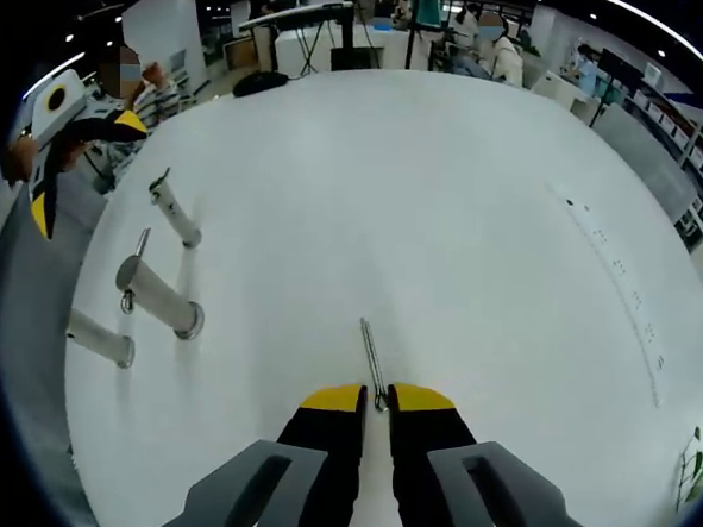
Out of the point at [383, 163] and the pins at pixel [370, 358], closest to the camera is the pins at pixel [370, 358].
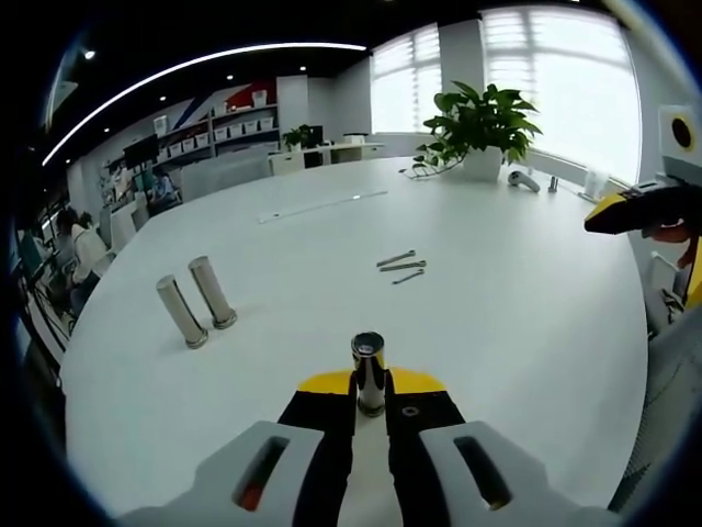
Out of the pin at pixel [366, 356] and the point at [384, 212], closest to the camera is the pin at pixel [366, 356].
